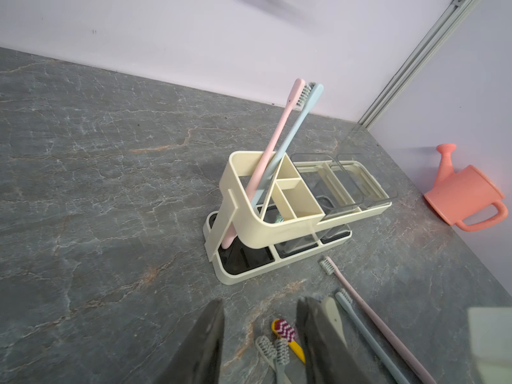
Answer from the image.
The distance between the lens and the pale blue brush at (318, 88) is 8 in.
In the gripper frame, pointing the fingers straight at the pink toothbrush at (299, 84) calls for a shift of 1 in to the right and 3 in up.
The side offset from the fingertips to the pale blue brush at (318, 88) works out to 2 in to the right.
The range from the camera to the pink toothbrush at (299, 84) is 8 in.
